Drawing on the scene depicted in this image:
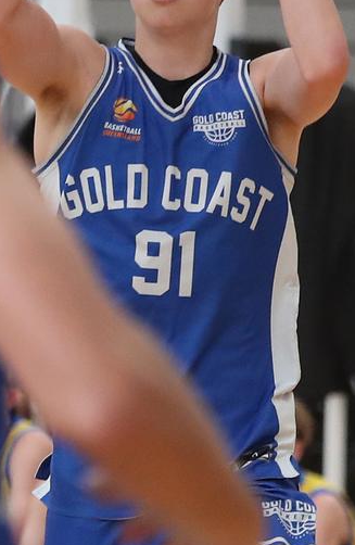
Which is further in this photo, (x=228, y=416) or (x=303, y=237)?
(x=303, y=237)

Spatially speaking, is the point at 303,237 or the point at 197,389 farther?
the point at 303,237

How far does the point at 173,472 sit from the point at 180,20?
5.34 metres

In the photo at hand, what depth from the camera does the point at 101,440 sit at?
107 inches

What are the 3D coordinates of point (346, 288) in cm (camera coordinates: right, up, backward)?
(79, -7, -1521)

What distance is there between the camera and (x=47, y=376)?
2.70 m

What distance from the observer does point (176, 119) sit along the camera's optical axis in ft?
26.2

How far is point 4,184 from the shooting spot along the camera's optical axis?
2753 millimetres

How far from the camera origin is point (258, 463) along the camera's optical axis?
7574 mm

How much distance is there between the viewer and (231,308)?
771 cm

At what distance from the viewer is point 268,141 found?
7961 millimetres

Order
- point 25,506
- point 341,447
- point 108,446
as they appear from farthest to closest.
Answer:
point 341,447, point 25,506, point 108,446

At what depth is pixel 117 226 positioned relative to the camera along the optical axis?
307 inches

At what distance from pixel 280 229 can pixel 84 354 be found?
522cm

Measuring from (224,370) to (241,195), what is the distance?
44 centimetres

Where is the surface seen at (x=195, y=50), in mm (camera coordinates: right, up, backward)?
(47, 565, -8244)

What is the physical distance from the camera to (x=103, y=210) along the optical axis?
7.86 m

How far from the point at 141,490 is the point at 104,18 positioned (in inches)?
847

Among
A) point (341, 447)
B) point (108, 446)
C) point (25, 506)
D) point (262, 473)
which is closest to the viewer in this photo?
point (108, 446)

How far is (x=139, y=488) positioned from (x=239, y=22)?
12.7 m

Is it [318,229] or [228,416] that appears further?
[318,229]

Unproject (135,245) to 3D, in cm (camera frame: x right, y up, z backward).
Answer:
(-10, 6, -774)

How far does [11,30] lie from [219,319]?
2.80 ft
